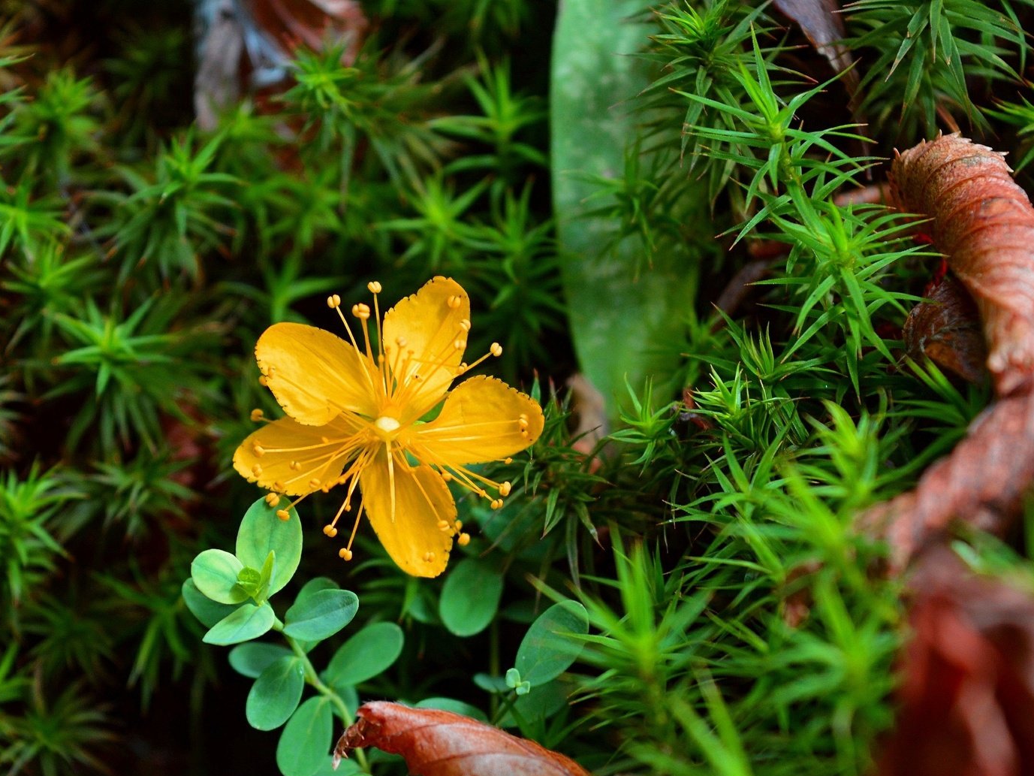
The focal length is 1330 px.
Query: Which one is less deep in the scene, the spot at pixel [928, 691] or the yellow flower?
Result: the spot at pixel [928, 691]
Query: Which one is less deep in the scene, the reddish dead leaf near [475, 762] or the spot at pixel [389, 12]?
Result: the reddish dead leaf near [475, 762]
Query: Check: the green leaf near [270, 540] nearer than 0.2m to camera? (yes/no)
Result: yes
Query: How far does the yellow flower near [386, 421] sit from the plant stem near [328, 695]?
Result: roughly 0.022m
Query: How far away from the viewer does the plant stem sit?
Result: roughly 0.101m
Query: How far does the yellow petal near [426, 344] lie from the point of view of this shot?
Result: roughly 0.108m
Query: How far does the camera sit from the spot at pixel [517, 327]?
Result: roughly 0.120m
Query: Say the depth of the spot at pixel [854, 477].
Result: roughly 0.084m
